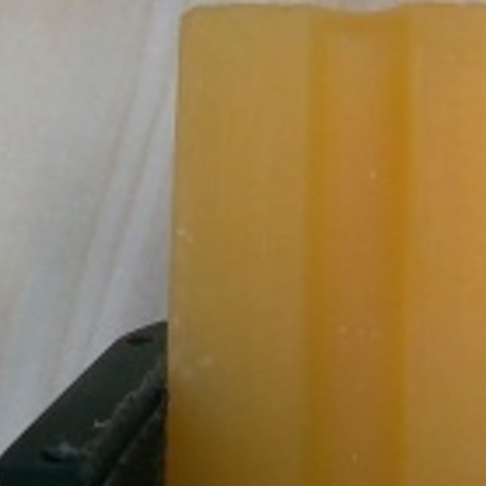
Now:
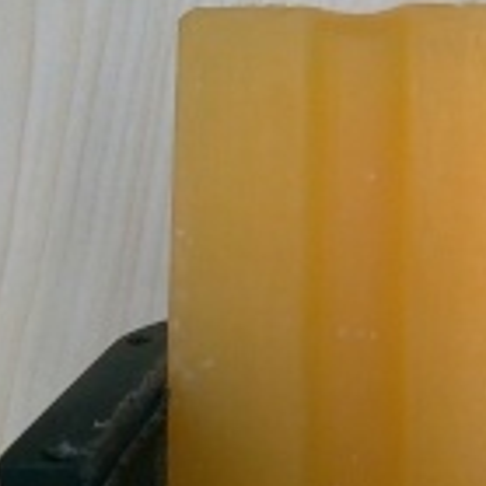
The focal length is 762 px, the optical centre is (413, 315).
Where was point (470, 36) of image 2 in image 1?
moved
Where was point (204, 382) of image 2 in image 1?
moved
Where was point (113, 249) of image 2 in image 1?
out of view
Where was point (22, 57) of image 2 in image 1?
out of view
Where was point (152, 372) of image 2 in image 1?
on the gripper
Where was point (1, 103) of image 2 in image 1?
out of view
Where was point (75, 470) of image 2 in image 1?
on the gripper
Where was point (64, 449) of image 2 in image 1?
on the gripper
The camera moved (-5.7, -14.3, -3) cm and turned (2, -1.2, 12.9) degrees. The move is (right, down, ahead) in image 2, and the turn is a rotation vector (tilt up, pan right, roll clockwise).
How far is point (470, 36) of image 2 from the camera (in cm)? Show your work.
In image 1: it moved, so can't triangulate
Depth ≈ 7.5 cm
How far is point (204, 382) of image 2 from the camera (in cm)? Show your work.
In image 1: it moved, so can't triangulate
Depth ≈ 7.7 cm
